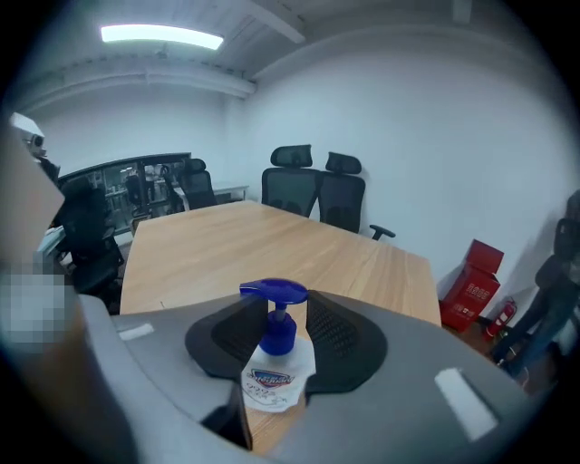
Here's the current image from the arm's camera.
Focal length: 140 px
Looking at pixel (254, 114) and pixel (227, 284), the camera sits closer to pixel (227, 284).
The camera's distance to pixel (171, 230) comes out to 45.4 centimeters.
The actual distance between pixel (227, 284) and pixel (237, 248) is close to 14.3 centimeters.
